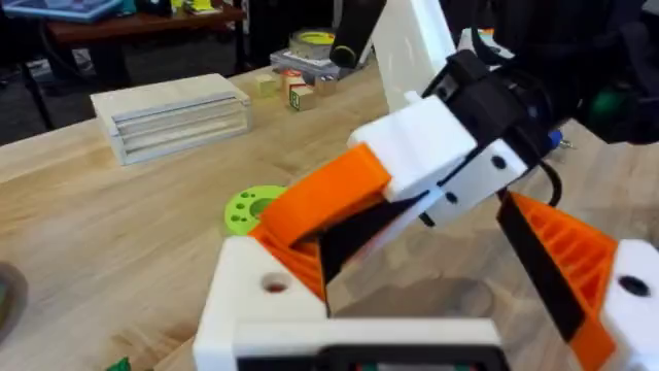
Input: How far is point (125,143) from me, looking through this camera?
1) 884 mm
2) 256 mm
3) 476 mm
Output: 3
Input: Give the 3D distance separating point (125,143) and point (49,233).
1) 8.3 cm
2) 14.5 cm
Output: 2
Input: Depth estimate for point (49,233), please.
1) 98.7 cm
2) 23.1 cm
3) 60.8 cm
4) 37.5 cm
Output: 4
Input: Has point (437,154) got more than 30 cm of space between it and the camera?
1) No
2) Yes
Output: 1
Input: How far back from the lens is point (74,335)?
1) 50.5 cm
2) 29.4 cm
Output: 2
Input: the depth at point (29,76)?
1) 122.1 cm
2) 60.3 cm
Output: 1
